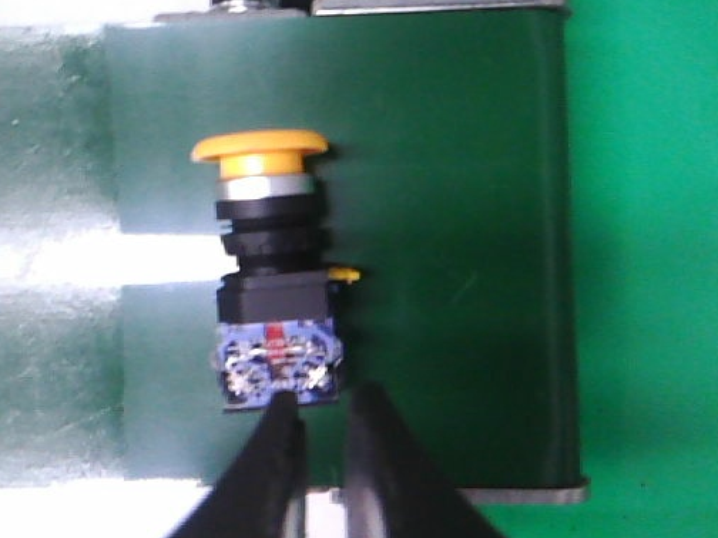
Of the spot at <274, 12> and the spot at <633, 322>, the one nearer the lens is the spot at <274, 12>.
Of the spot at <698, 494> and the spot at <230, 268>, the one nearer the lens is the spot at <230, 268>.
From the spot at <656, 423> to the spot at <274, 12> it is 21.6 centimetres.
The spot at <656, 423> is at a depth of 29.1 centimetres.
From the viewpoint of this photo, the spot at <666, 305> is 29.2 centimetres away.
